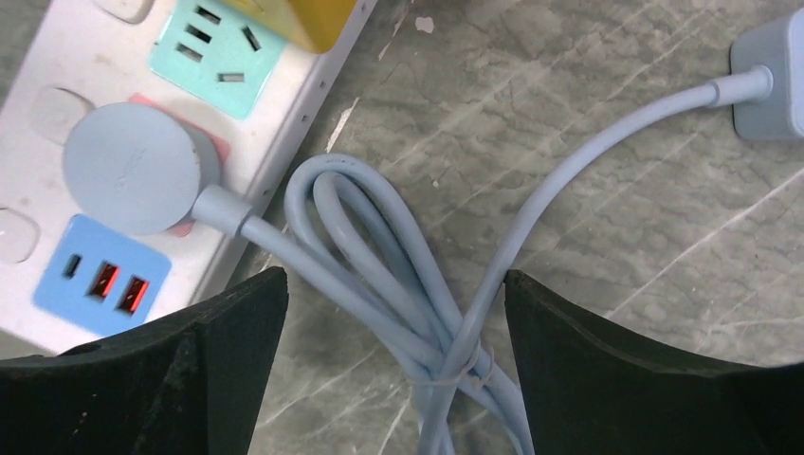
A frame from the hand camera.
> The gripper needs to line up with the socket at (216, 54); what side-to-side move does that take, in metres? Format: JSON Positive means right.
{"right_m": -0.054}
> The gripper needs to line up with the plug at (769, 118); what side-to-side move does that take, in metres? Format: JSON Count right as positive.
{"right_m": 0.138}
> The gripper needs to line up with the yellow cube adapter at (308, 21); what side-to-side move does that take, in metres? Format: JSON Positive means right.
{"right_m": -0.021}
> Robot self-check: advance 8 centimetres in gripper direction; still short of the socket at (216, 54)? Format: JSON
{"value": false}
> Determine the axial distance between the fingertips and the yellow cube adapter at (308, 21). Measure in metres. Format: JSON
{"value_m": 0.030}
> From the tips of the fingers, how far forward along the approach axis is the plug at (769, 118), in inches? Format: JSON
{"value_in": 1.8}
